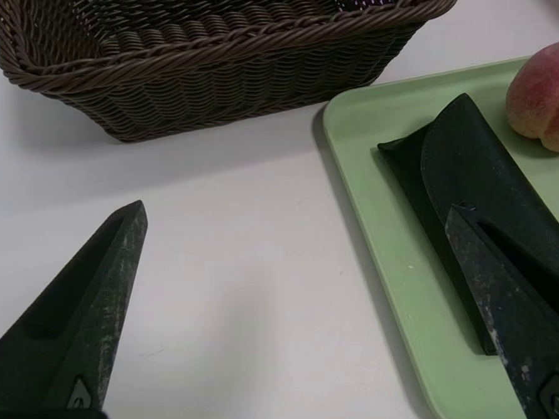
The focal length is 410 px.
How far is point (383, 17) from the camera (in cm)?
24.6
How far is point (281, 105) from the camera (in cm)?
33.4
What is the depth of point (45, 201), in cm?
31.0
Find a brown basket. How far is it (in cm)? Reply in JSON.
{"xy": [168, 66], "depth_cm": 23.6}
